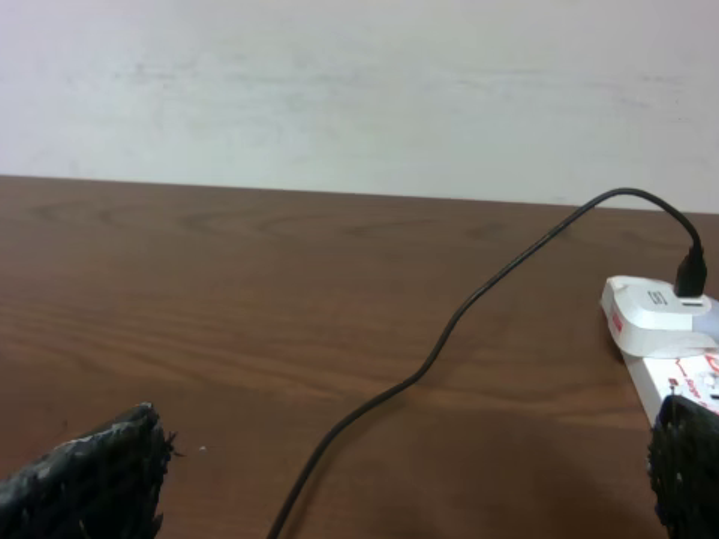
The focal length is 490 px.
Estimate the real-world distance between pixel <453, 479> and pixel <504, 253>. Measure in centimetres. Just about 27 centimetres.
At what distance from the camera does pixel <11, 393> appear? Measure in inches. Maybe 14 inches.
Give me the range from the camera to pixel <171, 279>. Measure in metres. 0.47 metres, roughly.
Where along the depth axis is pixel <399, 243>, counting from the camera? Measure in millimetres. Somewhere near 515 millimetres.
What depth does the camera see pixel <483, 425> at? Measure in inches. About 12 inches.
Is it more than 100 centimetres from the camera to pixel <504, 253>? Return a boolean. False
